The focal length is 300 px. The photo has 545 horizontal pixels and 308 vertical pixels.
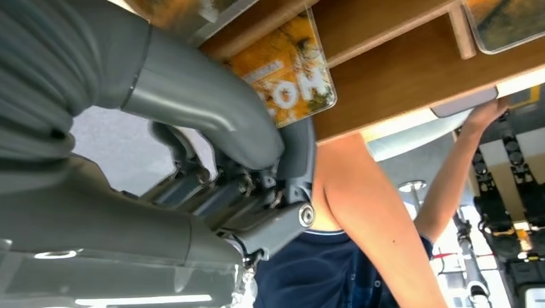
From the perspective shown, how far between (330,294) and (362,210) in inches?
5.61

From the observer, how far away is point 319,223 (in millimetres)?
432

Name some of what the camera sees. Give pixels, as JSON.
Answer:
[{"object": "orange-and-yellow card", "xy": [291, 68]}]

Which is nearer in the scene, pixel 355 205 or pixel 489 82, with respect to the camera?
pixel 489 82

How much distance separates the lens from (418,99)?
124mm

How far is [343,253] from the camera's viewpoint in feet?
1.453

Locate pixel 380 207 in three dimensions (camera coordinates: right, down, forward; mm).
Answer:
(150, 75, 409)

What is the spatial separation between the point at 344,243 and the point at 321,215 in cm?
5.9

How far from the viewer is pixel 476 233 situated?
2.102 metres

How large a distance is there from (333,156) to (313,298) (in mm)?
214

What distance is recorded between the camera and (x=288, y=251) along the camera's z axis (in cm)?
44.8

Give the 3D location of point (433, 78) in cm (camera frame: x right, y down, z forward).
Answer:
(6.7, -3.2, 12.3)

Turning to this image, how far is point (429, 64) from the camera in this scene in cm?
12.6

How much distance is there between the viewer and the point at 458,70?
0.384 feet

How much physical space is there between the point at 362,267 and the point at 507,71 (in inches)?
16.59

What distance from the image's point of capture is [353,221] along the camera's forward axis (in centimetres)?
40.8
